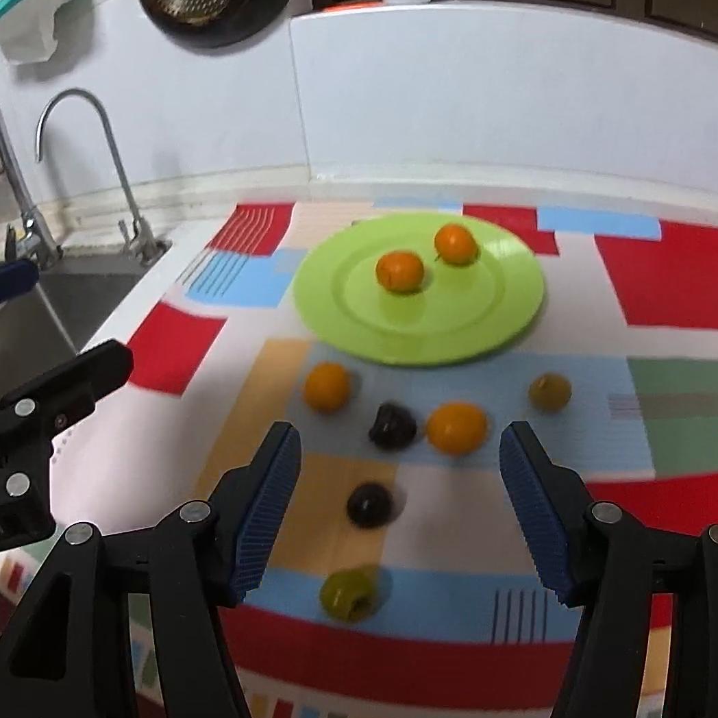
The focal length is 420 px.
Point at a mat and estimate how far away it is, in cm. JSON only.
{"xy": [701, 413], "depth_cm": 25.1}
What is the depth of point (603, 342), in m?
0.32
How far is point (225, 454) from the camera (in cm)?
25.6
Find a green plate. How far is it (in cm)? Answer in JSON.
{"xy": [325, 311], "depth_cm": 34.1}
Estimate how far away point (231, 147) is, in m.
0.48
